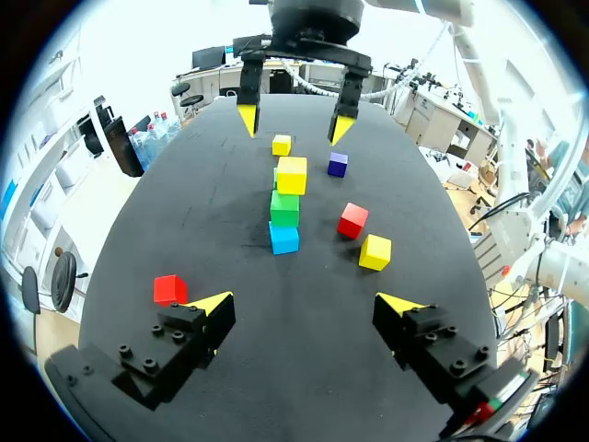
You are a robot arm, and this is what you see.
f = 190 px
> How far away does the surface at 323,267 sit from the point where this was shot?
228 millimetres
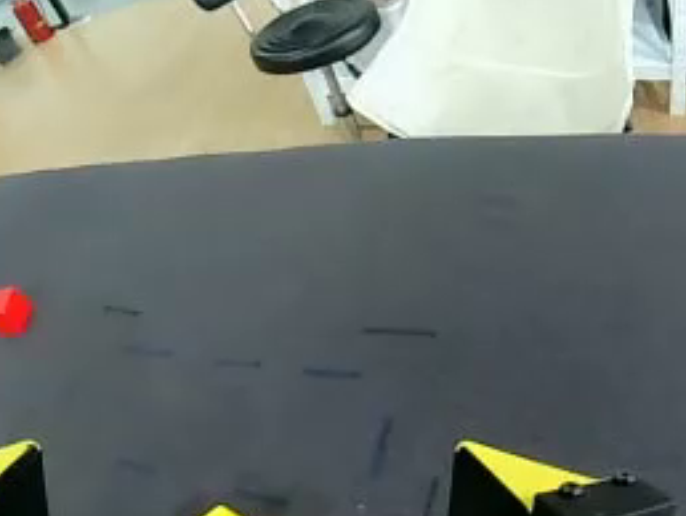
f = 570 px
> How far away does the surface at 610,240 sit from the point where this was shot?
333 millimetres
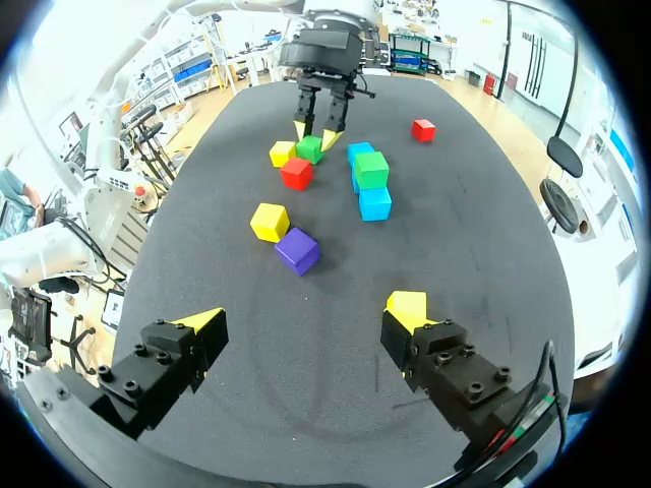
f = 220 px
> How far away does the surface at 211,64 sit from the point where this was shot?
2792 millimetres
